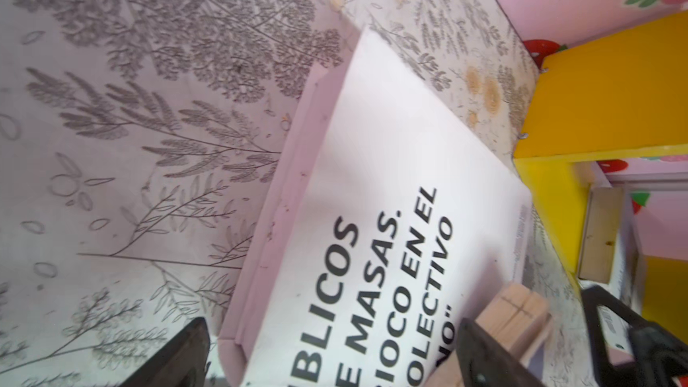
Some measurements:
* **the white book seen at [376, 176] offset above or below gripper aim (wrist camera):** up by 0.028 m
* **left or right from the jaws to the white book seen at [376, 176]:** right
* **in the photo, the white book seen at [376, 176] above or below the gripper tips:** above
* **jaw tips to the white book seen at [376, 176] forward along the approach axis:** 0.060 m
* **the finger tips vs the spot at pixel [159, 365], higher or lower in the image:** higher
